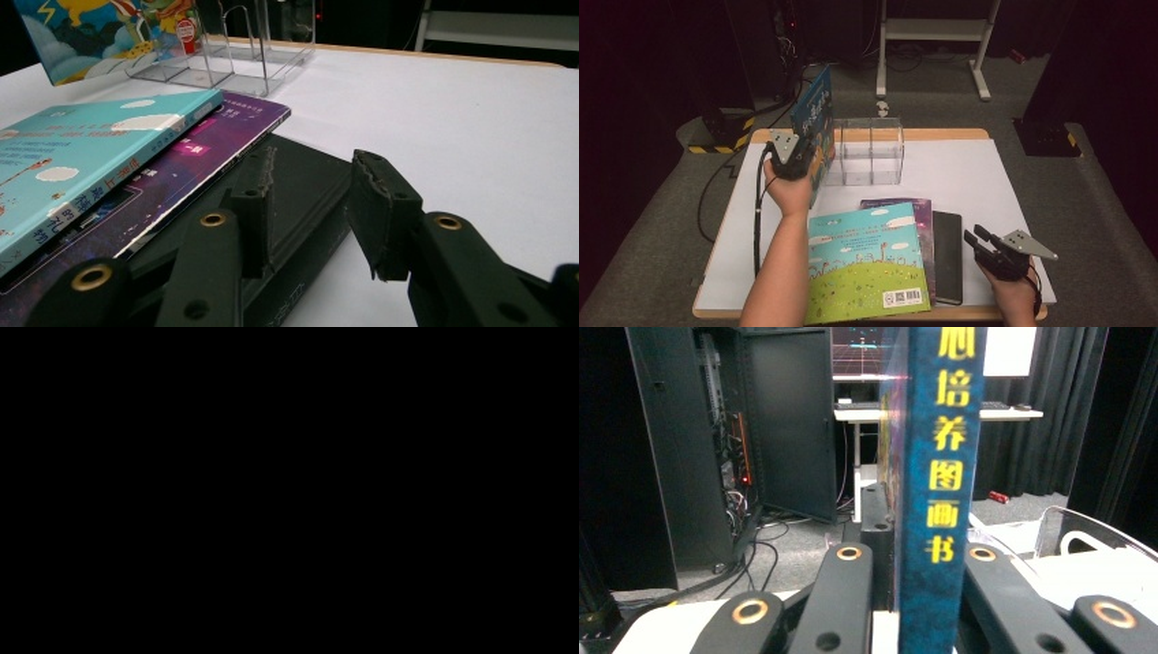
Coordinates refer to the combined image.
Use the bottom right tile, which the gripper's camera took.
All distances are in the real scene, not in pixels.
range pixel (x=1022, y=595) to pixel (x=1036, y=626): 0.9 centimetres
lens-to-pixel (x=1022, y=595) distance: 6.1 centimetres
camera depth of pixel (x=1036, y=626): 5.3 centimetres
camera range to pixel (x=758, y=623): 5.5 centimetres
pixel (x=858, y=565) depth (from camera): 7.2 centimetres
